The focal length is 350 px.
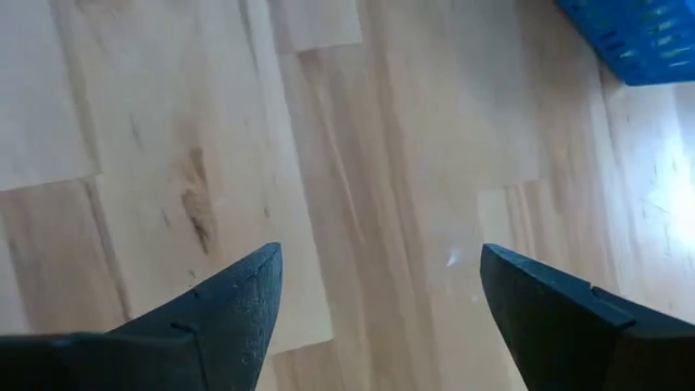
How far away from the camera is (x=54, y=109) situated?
158 millimetres

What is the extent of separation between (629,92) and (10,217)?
0.32 m

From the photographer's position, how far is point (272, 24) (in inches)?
6.78

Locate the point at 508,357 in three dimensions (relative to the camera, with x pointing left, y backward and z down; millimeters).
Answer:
(-84, -190, 87)

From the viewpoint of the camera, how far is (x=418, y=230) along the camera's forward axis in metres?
0.18

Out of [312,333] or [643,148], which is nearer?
[312,333]

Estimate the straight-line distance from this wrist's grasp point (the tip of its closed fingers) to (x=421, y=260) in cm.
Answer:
7.9

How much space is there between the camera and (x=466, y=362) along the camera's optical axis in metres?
0.19

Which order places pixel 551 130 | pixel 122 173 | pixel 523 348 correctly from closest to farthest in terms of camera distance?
pixel 523 348, pixel 122 173, pixel 551 130

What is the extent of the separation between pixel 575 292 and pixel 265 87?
152 millimetres

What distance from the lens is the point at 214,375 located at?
6.5 centimetres

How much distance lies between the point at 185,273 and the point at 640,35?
9.64 inches

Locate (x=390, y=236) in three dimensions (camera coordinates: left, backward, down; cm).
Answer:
(-1.9, -18.1, 2.0)

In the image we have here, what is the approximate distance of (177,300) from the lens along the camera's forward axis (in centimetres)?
7.0

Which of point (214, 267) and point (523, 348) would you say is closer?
point (523, 348)

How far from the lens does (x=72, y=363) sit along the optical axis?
0.117 feet

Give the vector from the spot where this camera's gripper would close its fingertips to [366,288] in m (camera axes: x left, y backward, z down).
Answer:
(0.004, -0.070, 0.028)

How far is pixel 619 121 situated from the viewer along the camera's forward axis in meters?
0.20

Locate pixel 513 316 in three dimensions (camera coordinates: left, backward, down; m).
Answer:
(-0.040, -0.089, 0.030)

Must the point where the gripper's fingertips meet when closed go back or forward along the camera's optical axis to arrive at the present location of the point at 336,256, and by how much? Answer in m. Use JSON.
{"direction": "forward", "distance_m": 0.067}

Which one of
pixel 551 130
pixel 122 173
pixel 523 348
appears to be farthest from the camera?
pixel 551 130

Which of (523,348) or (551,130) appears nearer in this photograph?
(523,348)

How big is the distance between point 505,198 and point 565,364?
0.13 m

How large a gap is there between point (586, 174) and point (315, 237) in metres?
0.16

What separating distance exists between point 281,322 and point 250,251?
3.8 cm

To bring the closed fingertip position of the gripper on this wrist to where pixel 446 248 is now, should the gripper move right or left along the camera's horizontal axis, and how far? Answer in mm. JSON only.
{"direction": "right", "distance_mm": 39}

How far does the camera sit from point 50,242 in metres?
0.16
